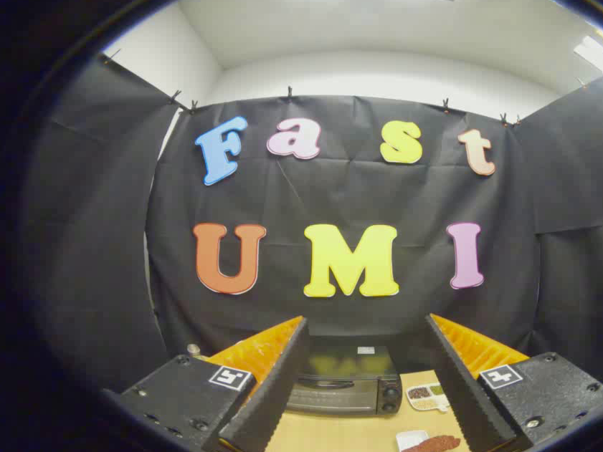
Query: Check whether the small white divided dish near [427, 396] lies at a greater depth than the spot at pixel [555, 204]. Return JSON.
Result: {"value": false}
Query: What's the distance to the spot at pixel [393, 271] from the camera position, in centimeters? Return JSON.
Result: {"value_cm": 78}
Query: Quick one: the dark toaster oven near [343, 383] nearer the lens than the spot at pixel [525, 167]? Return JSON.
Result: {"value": true}
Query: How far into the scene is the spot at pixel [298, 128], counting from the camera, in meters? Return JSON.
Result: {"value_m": 0.96}
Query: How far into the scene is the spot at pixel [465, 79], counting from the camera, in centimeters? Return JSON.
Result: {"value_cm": 99}
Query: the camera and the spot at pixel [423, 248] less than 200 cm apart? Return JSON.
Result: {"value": true}
